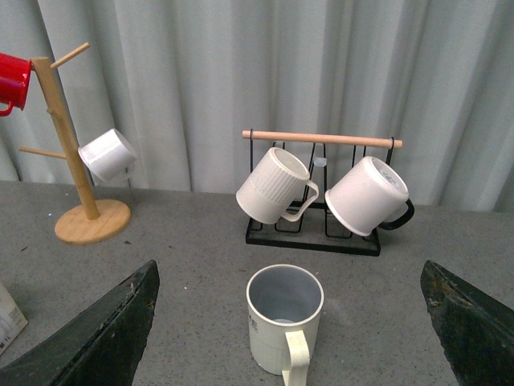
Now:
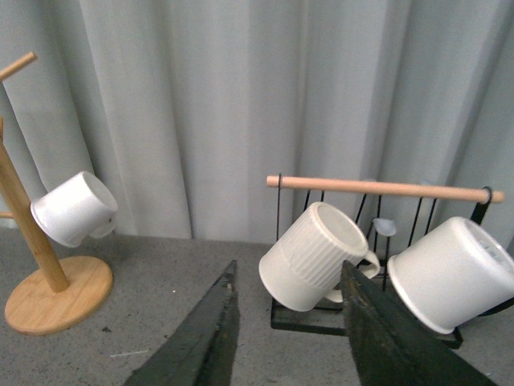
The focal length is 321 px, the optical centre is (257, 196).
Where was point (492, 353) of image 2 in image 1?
[401, 258]
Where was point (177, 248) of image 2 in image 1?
[180, 196]
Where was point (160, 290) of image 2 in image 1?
[166, 221]
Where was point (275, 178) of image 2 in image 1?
[248, 132]
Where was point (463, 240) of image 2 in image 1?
[367, 167]
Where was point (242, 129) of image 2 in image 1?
[228, 102]
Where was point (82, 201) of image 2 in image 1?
[114, 147]
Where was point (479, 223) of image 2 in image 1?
[388, 162]
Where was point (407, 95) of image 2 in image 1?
[351, 78]
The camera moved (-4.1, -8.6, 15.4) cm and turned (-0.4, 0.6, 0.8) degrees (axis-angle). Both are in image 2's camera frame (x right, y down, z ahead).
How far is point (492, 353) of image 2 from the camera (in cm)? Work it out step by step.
In image 1: (401, 258)
Lens distortion: small
With the camera's turn undone = (401, 258) rotated by (0.4, -0.6, -0.8) degrees = (398, 253)
Parallax in y = 253 - 353 = -100 px
Pixels from centre = 253 - 196 = 57 px
Depth = (focal length * move down - pixels from centre * move ahead) / parallax = (321 * (-8.6) - 57 * 15.4) / (-100) = (-2760.6 - 877.8) / (-100) = -3638.4 / (-100) = 36.4 cm
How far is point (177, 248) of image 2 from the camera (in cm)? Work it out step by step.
In image 1: (180, 196)
Lens distortion: small
With the camera's turn undone = (180, 196) rotated by (0.4, -0.6, -0.8) degrees = (176, 195)
Parallax in y = 195 - 248 = -53 px
Pixels from centre = 195 - 196 = -1 px
Depth = (focal length * move down - pixels from centre * move ahead) / parallax = (321 * (-8.6) - (-1) * 15.4) / (-53) = (-2760.6 - (-15.4)) / (-53) = -2745.2 / (-53) = 51.8 cm
